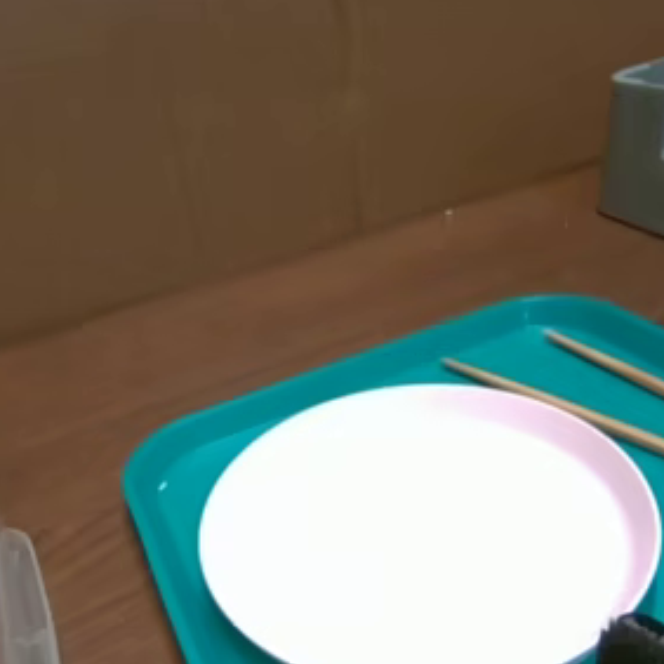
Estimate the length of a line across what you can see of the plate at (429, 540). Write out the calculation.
Real size ≈ 17.8 cm
Edges: (201, 545), (660, 545)
Size in pixels = 660 − 201 = 459 px
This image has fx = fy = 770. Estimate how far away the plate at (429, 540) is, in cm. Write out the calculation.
Depth = focal length × real size ÷ size in pixels = 770 × 17.8 ÷ 459 = 29.9 cm
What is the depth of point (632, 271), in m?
0.52
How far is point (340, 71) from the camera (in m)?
0.59
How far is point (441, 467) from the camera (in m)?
0.37
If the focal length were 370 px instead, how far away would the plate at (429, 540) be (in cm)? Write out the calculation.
Depth = focal length × real size ÷ size in pixels = 370 × 17.8 ÷ 459 = 14.3 cm
